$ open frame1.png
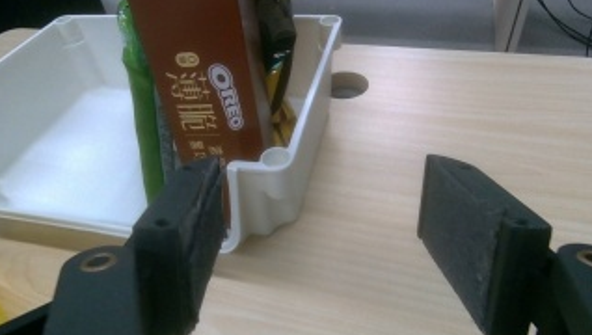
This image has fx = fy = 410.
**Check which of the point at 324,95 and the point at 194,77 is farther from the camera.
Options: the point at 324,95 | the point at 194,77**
the point at 324,95

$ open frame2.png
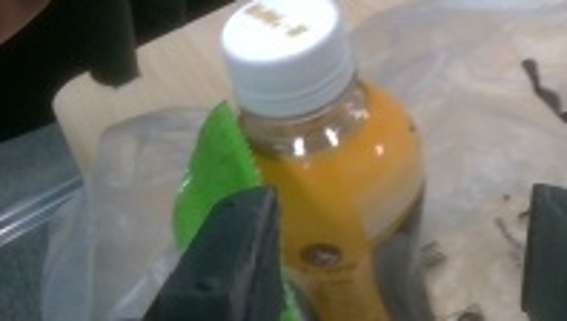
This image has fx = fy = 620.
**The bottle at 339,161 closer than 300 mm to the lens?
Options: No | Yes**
Yes

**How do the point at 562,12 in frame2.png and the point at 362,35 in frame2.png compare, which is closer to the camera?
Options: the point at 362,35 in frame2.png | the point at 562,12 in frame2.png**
the point at 562,12 in frame2.png

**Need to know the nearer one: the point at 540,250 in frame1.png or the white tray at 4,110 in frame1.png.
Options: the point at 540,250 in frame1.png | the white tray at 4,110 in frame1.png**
the point at 540,250 in frame1.png

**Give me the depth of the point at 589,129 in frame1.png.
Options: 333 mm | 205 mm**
333 mm

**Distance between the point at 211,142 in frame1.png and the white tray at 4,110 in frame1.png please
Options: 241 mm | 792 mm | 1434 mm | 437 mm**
241 mm

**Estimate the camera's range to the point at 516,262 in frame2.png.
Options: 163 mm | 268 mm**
268 mm

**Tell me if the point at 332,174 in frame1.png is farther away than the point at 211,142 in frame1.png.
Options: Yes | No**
Yes

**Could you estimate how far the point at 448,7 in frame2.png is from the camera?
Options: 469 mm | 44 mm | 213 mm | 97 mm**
213 mm

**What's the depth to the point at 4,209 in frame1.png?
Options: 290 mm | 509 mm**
290 mm

